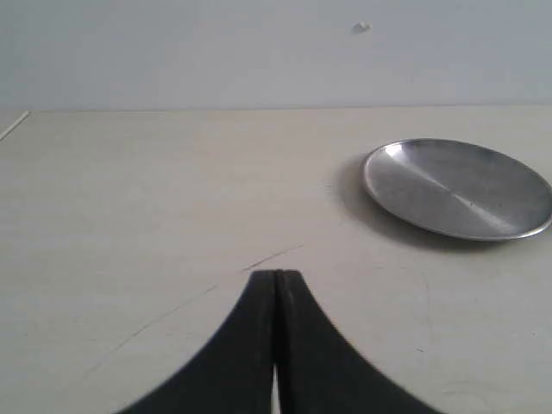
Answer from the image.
What's the camera's distance to the spot at pixel 253,134 in cm? Digits only.
60.3

Give the pixel coordinates of the tabletop.
172,310

